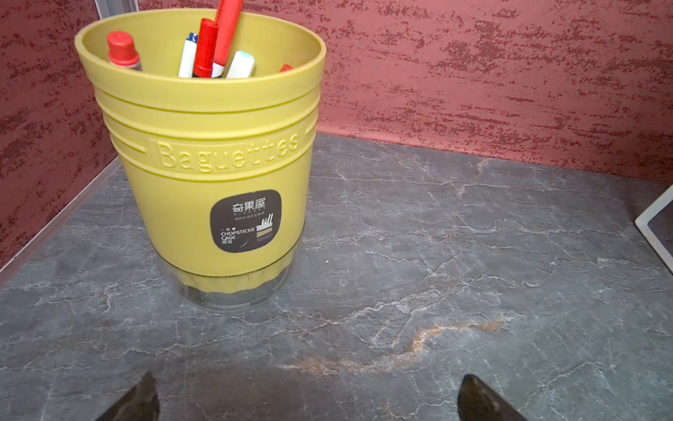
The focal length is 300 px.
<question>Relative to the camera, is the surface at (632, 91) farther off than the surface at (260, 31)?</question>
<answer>yep</answer>
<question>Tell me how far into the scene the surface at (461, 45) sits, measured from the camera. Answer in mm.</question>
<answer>383</answer>
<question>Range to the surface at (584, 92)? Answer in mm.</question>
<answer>414</answer>
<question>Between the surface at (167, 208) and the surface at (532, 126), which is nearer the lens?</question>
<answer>surface at (167, 208)</answer>
